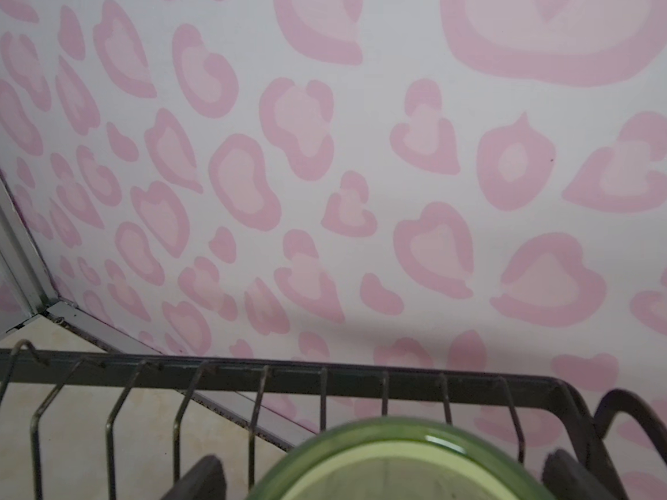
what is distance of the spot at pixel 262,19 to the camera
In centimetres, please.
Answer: approximately 24.7 cm
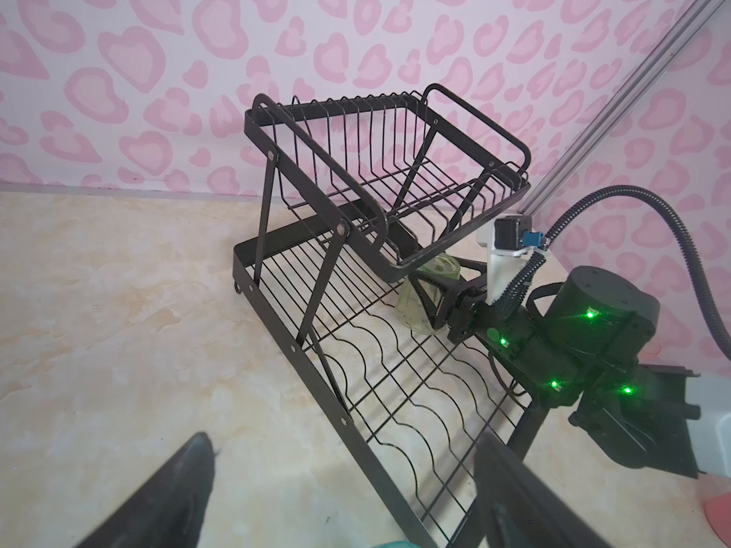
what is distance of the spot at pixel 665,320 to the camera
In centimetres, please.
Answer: approximately 69.2 cm
